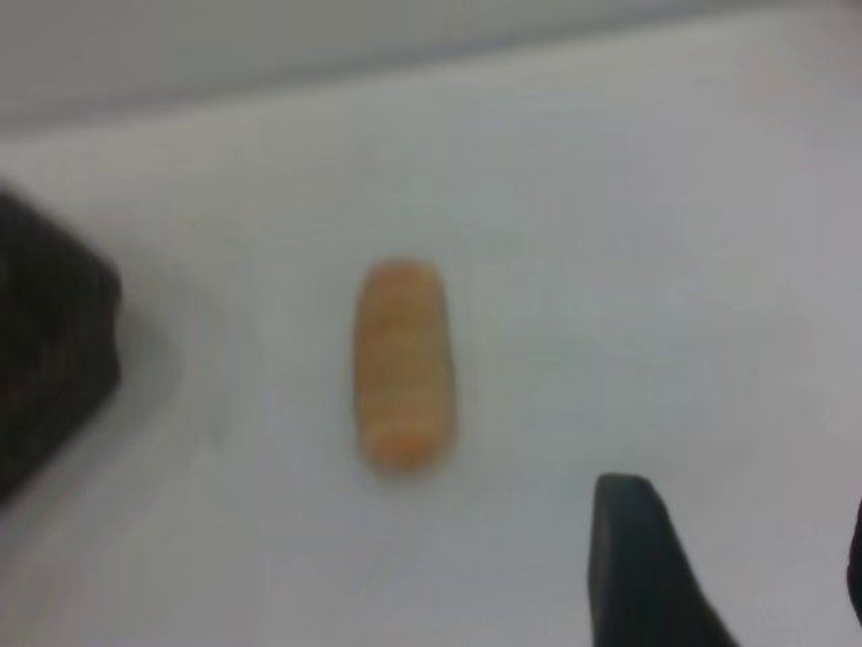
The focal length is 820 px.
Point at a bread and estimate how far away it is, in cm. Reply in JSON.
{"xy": [402, 361], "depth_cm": 50.1}
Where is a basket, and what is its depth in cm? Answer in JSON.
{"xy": [47, 351], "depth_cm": 51.2}
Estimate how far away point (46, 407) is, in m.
0.52
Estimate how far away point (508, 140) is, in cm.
65.0
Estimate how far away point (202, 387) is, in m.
0.57
